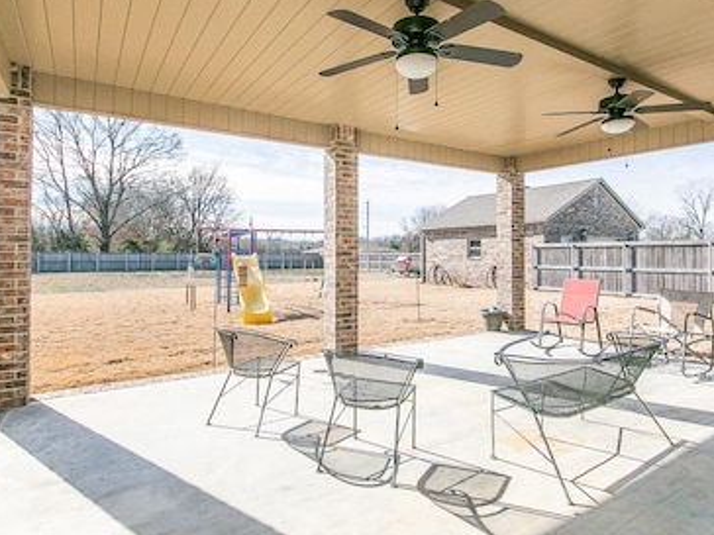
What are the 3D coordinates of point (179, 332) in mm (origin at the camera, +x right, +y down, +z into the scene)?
(-3153, 1147, 8767)

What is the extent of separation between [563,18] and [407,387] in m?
2.79

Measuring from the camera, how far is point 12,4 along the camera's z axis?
3.23m

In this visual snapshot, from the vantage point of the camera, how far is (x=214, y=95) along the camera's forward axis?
5033 mm

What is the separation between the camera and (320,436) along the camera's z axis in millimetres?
3614

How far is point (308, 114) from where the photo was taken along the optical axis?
5616mm

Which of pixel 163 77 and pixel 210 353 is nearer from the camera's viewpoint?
pixel 163 77

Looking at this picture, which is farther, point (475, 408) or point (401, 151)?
point (401, 151)

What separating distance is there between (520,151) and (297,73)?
4587mm

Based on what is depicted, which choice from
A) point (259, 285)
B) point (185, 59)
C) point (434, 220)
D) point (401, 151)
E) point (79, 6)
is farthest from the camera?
point (434, 220)

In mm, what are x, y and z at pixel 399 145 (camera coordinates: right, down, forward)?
(645, -1783, 6765)

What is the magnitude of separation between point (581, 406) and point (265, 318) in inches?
302

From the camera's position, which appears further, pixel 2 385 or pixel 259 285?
pixel 259 285

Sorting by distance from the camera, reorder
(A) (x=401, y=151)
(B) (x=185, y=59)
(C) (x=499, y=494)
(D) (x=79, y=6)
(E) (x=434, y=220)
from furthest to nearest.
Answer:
(E) (x=434, y=220)
(A) (x=401, y=151)
(B) (x=185, y=59)
(D) (x=79, y=6)
(C) (x=499, y=494)

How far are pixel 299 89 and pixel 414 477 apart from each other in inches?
146

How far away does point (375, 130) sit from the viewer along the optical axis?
6403 mm

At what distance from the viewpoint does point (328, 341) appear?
6250mm

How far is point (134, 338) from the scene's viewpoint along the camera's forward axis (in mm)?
8125

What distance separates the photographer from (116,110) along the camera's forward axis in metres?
4.90

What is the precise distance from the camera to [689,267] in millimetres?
11533

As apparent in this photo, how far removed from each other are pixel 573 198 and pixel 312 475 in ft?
57.4

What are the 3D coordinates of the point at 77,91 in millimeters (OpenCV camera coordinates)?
(-2677, -1717, 4659)

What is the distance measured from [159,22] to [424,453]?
3.62 metres
